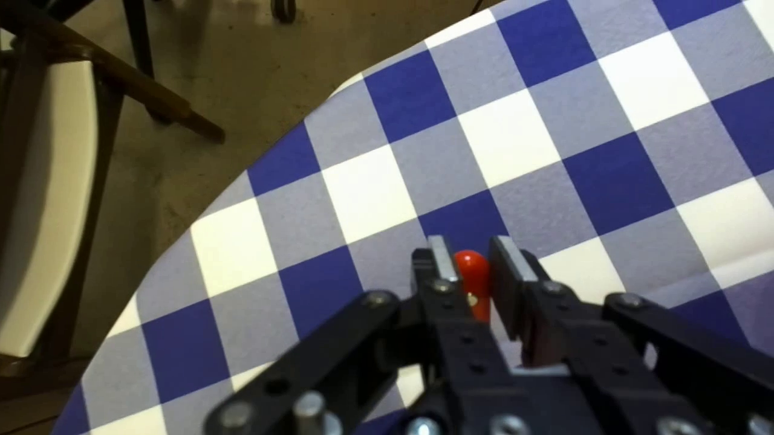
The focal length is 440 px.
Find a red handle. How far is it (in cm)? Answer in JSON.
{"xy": [471, 265], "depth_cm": 16.1}
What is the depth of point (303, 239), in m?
0.242
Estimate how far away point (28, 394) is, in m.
0.613
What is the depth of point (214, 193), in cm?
103.9
